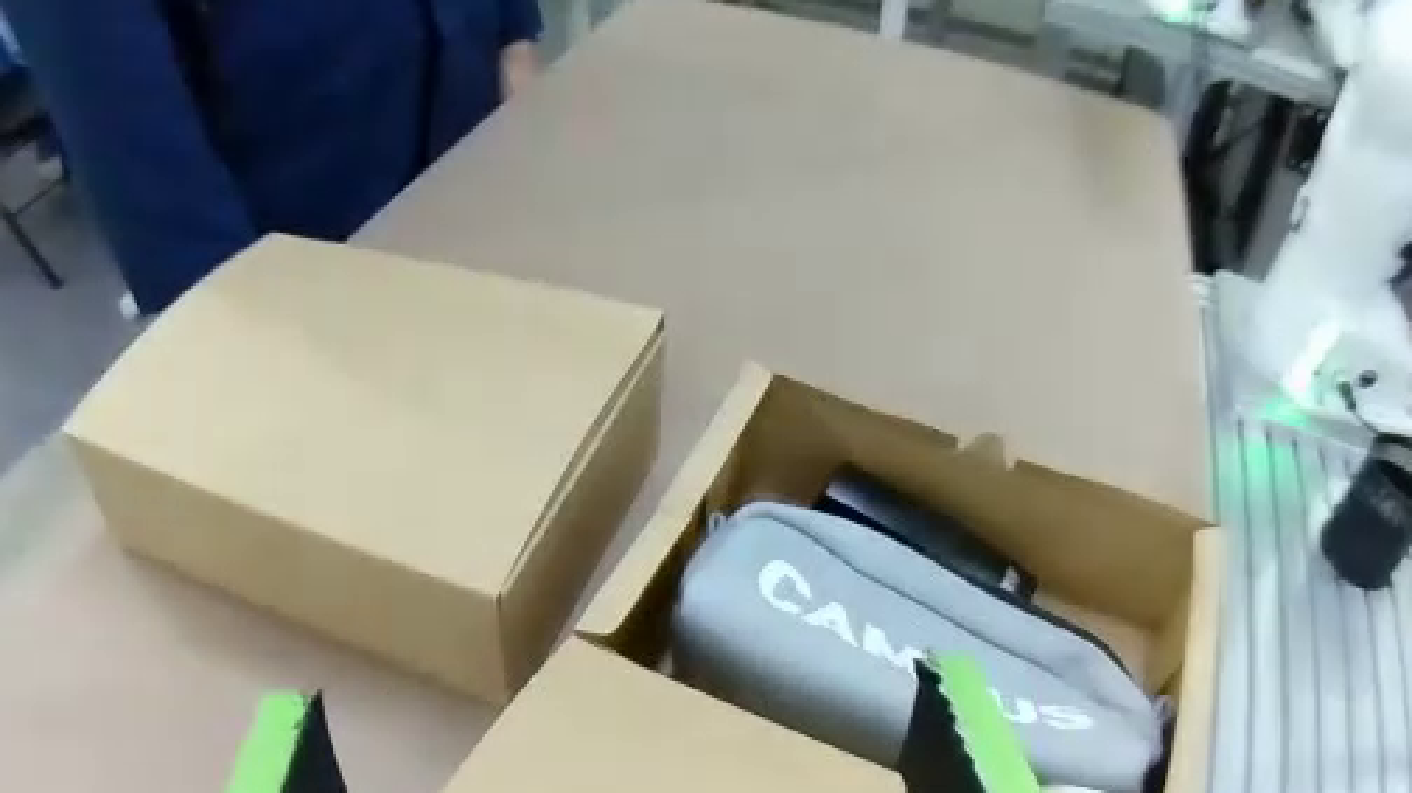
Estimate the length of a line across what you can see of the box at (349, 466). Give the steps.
Actual size ≈ 18.8 cm
Endpoints: (288, 617), (432, 264)
Size in the image = √((432 - 288)² + (617 - 264)²) = 381 px
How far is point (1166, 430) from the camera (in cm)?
61.1
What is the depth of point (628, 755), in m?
0.334
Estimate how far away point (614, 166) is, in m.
0.776
